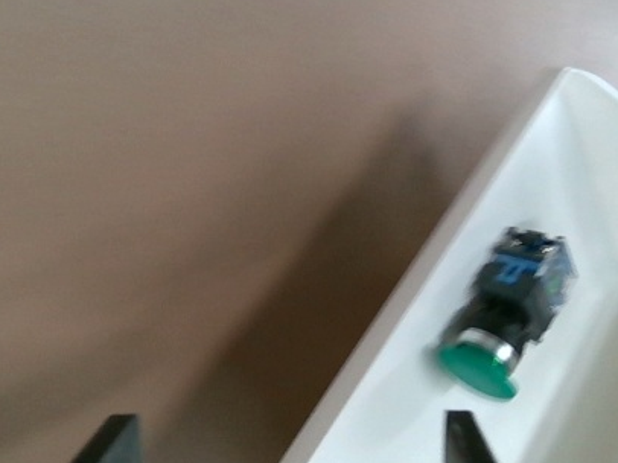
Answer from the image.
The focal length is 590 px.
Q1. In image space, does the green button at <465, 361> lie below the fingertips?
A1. No

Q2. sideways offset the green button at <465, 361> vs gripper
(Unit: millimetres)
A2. Right 70 millimetres

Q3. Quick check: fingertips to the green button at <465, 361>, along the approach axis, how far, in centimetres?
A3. 10 centimetres

